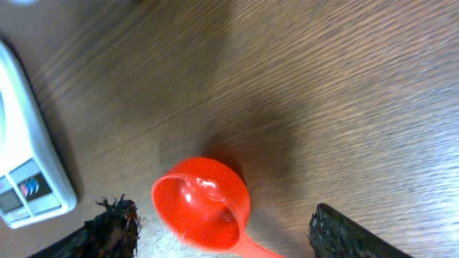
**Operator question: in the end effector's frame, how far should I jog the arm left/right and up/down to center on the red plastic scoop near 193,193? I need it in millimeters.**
22 millimeters left, 32 millimeters down

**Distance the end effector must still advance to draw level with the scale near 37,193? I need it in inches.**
4.7 inches

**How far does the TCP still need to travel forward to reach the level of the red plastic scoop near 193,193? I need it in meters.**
0.050 meters

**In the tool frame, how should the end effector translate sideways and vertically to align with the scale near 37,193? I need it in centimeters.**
19.9 centimeters left, 9.1 centimeters down

